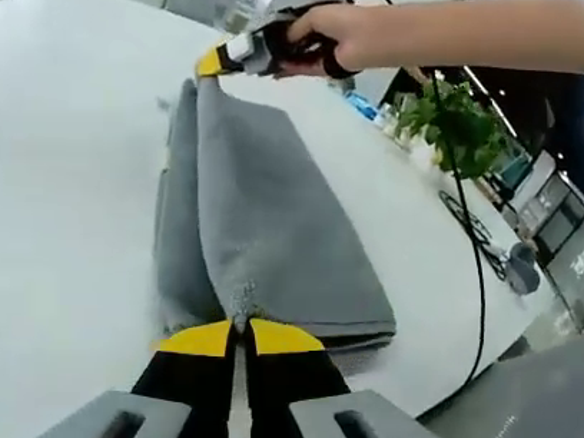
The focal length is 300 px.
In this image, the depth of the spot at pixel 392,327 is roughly 0.23 m.
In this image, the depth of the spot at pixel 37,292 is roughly 0.12 m.
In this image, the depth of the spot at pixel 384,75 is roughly 2.93 m.
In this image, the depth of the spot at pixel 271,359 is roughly 0.08 m.
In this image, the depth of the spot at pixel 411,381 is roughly 0.23 m.
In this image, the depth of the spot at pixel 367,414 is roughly 0.06 m.
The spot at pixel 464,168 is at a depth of 0.75 m.
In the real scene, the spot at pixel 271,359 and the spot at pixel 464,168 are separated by 0.85 m, point to point.
